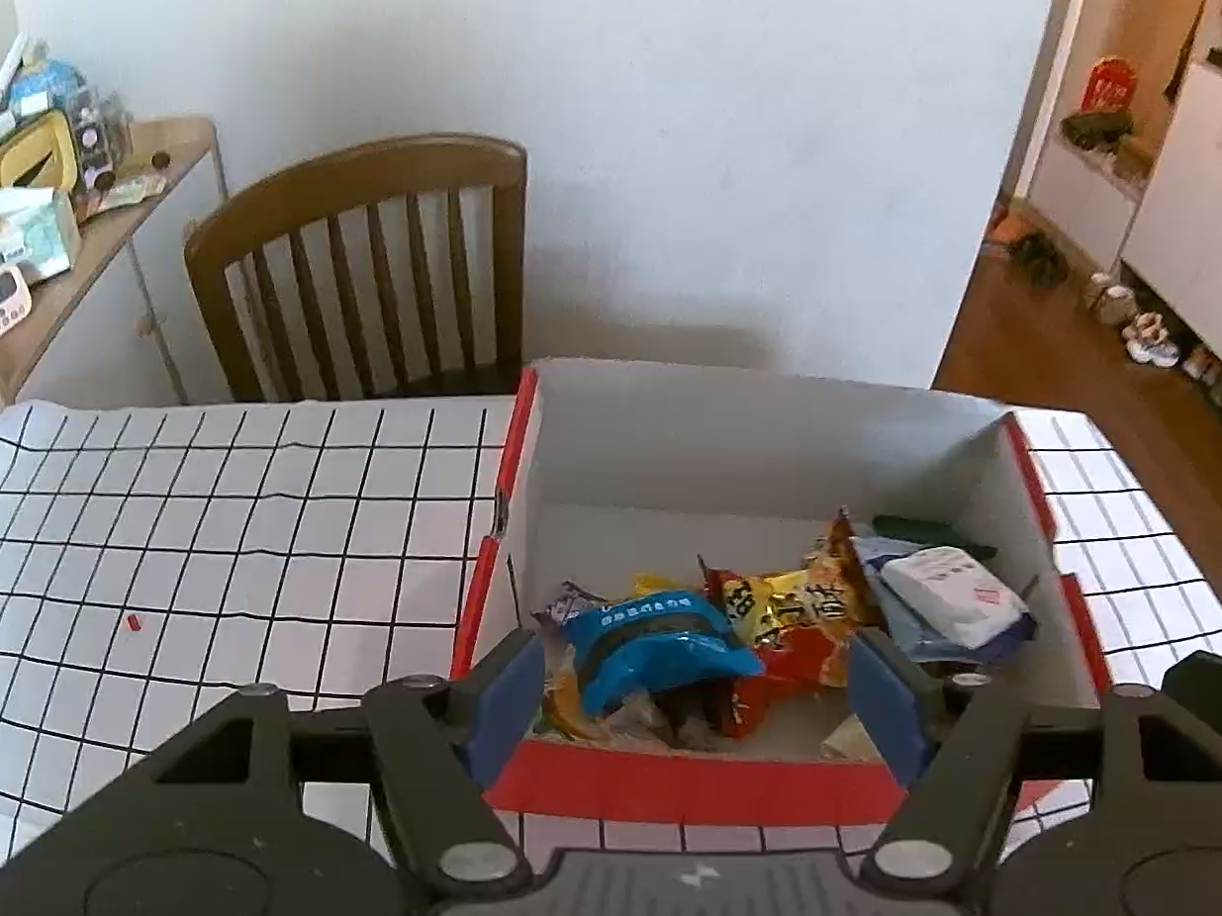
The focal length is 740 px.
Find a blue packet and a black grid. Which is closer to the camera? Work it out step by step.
Blue packet: at (652, 644), depth ≈ 32.7 cm
Black grid: at (119, 568), depth ≈ 37.6 cm
Comparison: 32.7 < 37.6
Answer: blue packet
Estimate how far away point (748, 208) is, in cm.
114.6
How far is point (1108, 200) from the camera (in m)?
2.30
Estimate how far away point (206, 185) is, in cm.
84.3
